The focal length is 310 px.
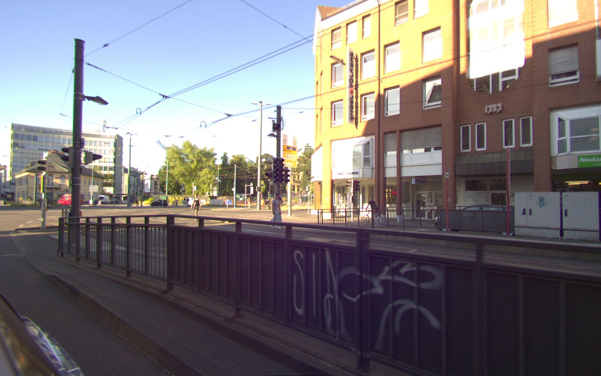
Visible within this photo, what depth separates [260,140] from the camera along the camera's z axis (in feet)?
140

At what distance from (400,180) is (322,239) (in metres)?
12.5

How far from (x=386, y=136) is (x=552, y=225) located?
1490 cm

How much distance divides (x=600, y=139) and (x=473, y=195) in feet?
25.5

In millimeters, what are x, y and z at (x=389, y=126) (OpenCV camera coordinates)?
(6954, -4360, 23120)

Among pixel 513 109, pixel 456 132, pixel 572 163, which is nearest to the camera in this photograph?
pixel 572 163

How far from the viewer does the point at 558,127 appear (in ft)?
54.8

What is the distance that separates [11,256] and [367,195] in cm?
2791

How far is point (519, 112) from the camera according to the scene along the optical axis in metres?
18.7

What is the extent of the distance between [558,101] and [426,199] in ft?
40.4

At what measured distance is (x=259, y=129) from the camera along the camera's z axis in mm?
42818

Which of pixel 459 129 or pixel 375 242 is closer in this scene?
pixel 375 242

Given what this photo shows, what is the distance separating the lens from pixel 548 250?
8.10 meters

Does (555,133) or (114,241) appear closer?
(114,241)

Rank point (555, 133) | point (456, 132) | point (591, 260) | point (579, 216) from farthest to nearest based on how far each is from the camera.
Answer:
point (456, 132) → point (555, 133) → point (579, 216) → point (591, 260)

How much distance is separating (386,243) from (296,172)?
19379mm

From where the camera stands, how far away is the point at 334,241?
38.4 feet

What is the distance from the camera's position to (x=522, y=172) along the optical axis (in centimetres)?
1787

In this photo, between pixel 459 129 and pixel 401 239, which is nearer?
pixel 401 239

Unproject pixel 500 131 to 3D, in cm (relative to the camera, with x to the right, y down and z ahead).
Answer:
(1269, -334, 1939)

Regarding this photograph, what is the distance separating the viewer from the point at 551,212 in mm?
9462

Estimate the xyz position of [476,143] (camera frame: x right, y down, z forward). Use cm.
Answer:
(1175, -272, 2028)

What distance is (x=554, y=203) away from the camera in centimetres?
942
